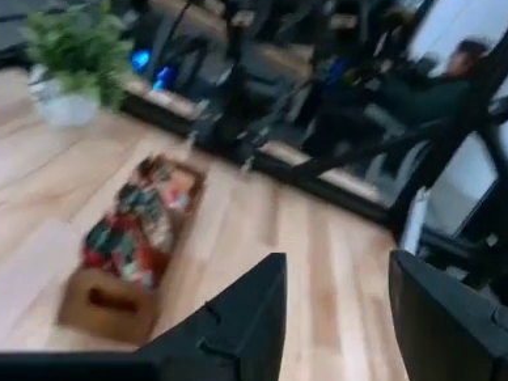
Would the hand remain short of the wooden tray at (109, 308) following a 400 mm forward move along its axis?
No.
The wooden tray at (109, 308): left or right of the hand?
Left.
